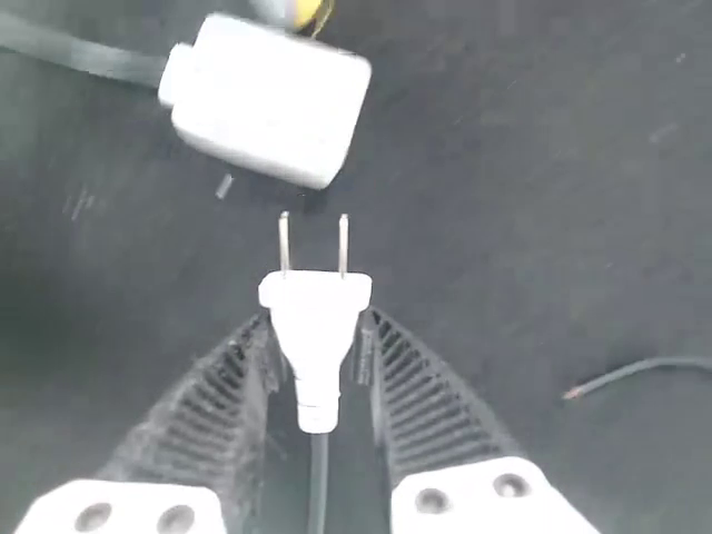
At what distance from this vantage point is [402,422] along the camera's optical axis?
0.089 m

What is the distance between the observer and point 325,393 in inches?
4.40

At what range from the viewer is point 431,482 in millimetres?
74

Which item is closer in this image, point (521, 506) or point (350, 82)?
point (521, 506)

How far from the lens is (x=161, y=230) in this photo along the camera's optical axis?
0.155 meters

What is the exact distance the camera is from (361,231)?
16.3cm

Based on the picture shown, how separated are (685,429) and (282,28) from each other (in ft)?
0.633

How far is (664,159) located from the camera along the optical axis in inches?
7.00

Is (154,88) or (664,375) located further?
(664,375)

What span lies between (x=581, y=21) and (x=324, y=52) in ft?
0.311

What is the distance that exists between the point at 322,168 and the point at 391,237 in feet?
0.114

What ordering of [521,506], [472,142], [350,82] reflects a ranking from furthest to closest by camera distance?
[472,142] → [350,82] → [521,506]

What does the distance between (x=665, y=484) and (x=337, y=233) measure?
0.471 ft

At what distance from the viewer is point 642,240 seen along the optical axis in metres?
0.176

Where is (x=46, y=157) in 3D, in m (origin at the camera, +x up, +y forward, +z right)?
(0.030, 0.151, -0.090)

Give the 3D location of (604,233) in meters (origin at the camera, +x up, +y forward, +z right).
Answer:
(0.009, 0.174, 0.087)

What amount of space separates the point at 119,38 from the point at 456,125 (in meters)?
0.108

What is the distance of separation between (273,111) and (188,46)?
4.1cm

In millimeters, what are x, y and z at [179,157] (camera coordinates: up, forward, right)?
(31, 156, -52)

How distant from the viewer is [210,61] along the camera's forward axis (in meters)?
0.139

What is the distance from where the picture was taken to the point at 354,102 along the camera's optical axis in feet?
0.475

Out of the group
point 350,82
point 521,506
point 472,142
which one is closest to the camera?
point 521,506
